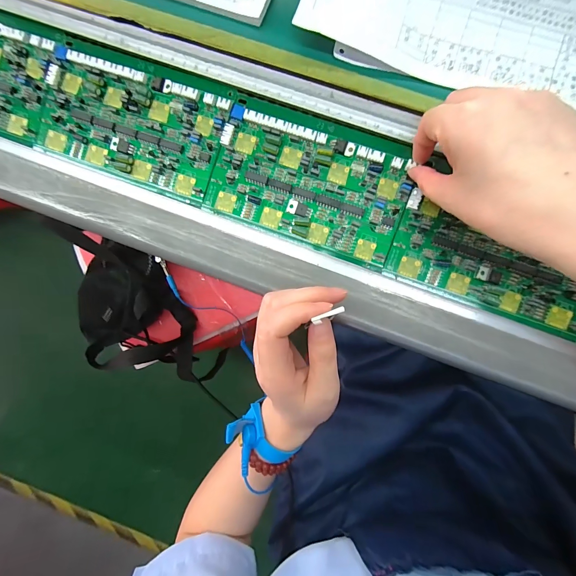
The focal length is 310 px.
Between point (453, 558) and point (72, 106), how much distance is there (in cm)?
44.0

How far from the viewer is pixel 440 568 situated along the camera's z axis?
0.651ft

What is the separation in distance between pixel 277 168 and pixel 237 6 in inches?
4.72

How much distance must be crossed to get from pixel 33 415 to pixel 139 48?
1316 millimetres

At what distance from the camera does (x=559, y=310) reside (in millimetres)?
239

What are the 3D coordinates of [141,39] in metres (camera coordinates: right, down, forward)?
(-0.116, -0.197, 0.249)

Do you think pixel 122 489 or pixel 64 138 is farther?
pixel 122 489

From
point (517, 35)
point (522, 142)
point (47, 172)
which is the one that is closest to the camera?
point (522, 142)

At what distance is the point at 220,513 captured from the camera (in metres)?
0.30

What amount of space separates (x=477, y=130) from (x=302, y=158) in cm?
12.5

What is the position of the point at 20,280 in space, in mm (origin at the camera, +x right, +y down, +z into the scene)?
(-1043, -28, 1226)

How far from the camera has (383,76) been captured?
0.752 feet

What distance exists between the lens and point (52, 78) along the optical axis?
0.26 metres

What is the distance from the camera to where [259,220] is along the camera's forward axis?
0.842 ft

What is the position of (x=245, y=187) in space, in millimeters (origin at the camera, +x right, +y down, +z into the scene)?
(-35, -82, 255)

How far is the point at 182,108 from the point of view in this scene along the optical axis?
0.26 meters

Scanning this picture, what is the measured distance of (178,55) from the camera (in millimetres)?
249

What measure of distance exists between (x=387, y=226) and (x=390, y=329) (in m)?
0.08

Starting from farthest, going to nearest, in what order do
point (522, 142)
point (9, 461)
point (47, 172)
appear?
point (9, 461)
point (47, 172)
point (522, 142)

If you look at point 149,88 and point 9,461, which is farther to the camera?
point 9,461

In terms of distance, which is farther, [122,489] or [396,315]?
[122,489]

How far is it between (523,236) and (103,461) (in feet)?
4.68

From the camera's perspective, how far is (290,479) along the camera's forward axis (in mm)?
424
